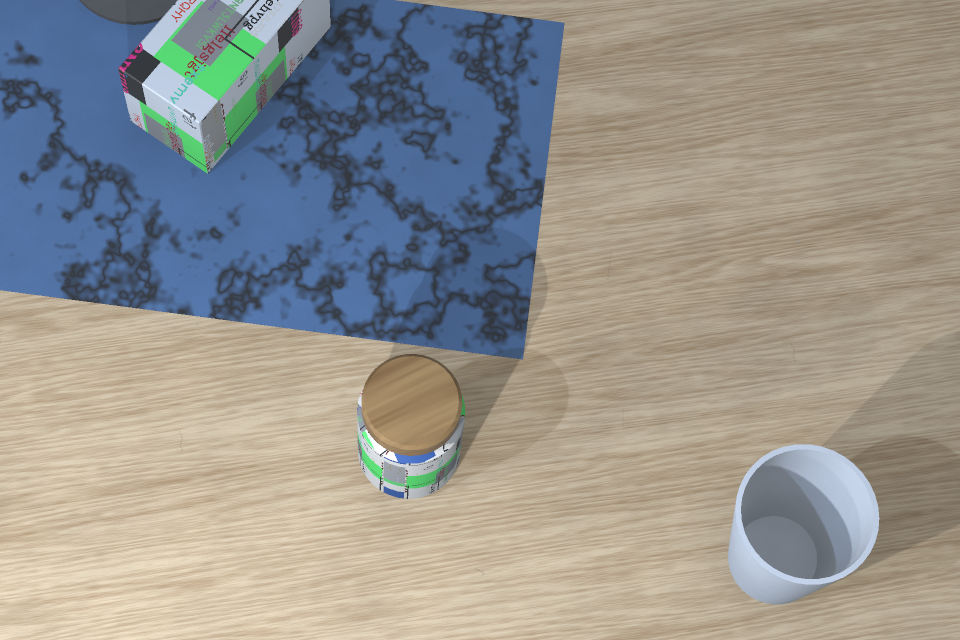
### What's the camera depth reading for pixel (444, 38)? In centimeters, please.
137cm

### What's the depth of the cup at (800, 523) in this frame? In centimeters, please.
127cm

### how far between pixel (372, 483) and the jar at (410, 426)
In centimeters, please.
9cm

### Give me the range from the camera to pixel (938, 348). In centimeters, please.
132cm

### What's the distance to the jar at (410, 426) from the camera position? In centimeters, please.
118cm

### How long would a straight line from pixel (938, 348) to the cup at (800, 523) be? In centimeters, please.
14cm

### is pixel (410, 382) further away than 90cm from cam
yep

